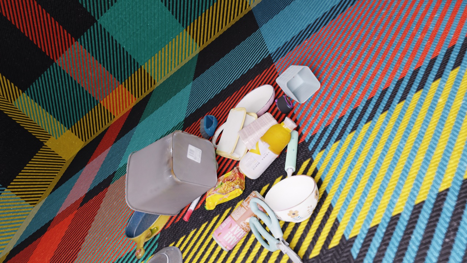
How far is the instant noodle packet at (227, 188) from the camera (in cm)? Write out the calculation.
Edges: (205, 201), (245, 176)
Real span across the view: about 13.4 cm
Span in the image = sqrt((245 - 205)^2 + (201 - 176)^2) = 47 px
Focal length: about 330 px
Depth = focal length * real span / span in the image = 330 * 13.4 / 47 = 94.1 cm
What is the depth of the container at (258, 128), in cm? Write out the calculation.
Edges: (242, 141), (271, 114)
Real span across the view: about 11.5 cm
Span in the image = sqrt((271 - 242)^2 + (141 - 114)^2) = 40 px
Depth = focal length * real span / span in the image = 330 * 11.5 / 40 = 94.9 cm
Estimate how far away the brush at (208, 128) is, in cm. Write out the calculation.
Edges: (208, 114), (208, 139)
Real span across the view: about 9.8 cm
Span in the image = 139 - 114 = 25 px
Depth = focal length * real span / span in the image = 330 * 9.8 / 25 = 129.4 cm
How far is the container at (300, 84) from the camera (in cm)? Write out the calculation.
Edges: (286, 68), (311, 96)
Real span across the view: about 11.8 cm
Span in the image = sqrt((311 - 286)^2 + (96 - 68)^2) = 38 px
Depth = focal length * real span / span in the image = 330 * 11.8 / 38 = 102.5 cm
